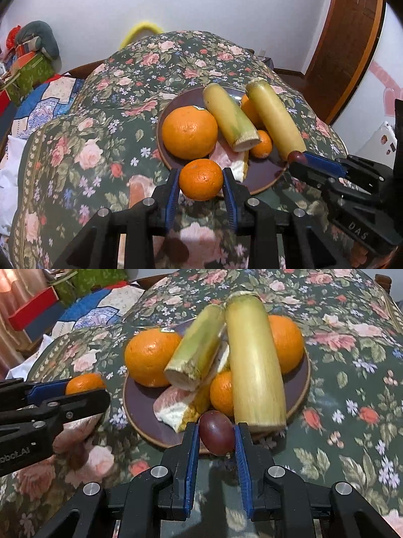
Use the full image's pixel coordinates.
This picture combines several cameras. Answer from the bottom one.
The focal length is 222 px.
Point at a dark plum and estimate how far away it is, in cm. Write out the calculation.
Position in the image: (217, 432)
Endpoints: (215, 410), (218, 455)
Size in the image = √((218 − 215)² + (455 − 410)²) = 45 px
Actual size ≈ 2.5 cm
Depth = focal length × actual size ÷ size in the image = 222 × 2.5 ÷ 45 = 12.3 cm
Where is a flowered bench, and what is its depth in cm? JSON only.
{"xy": [381, 389], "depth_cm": 17.8}
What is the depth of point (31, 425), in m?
0.076
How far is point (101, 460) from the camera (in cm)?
17.5
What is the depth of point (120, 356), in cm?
28.0
